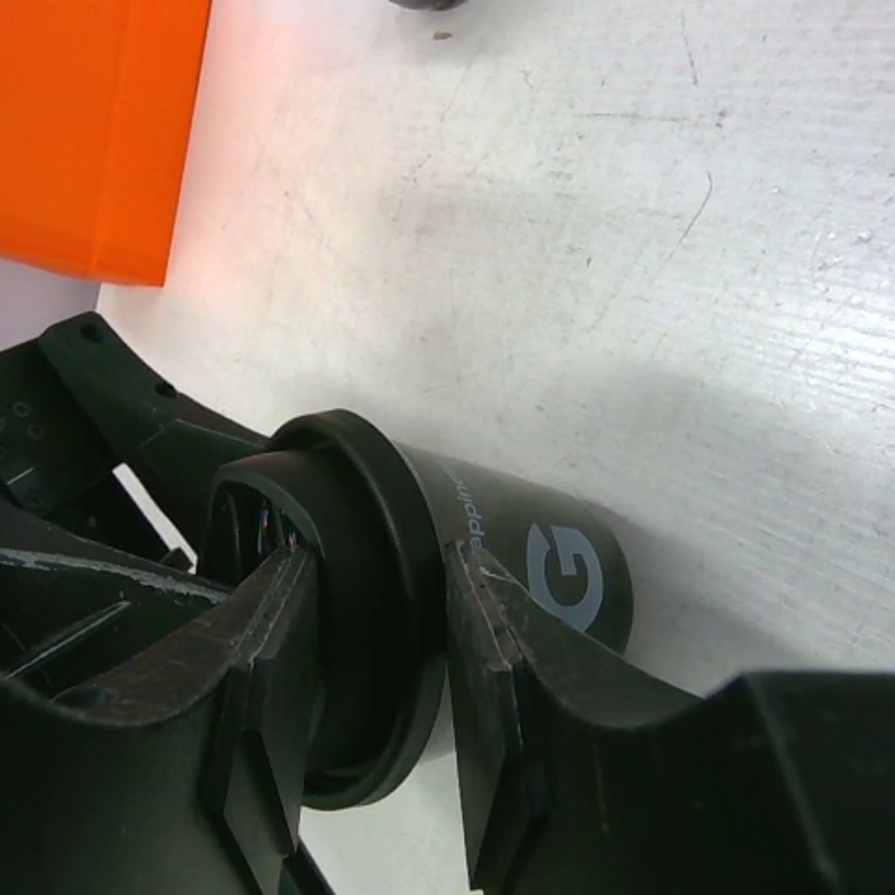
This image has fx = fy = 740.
Question: Exercise: find the lateral displacement from the fingertips to the orange bag seen at (23,125).
Answer: Left 22.2 centimeters.

Question: How far ahead of the fingertips, along the gripper's axis, is the orange bag seen at (23,125)?
Answer: Approximately 36.0 centimeters.

